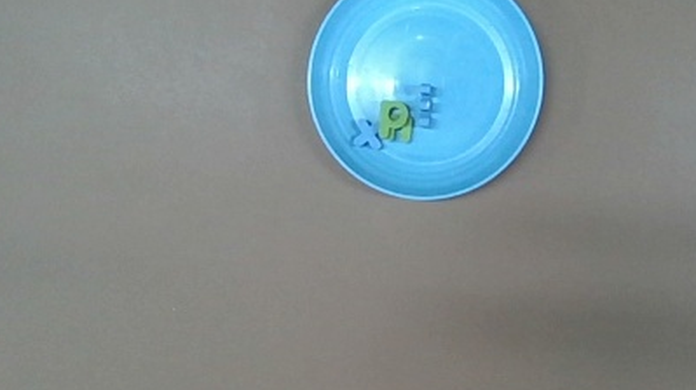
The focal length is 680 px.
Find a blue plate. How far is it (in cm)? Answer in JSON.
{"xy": [424, 80], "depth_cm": 58.9}
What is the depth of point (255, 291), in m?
0.62
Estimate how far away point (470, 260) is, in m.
0.61
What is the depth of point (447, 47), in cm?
58.4
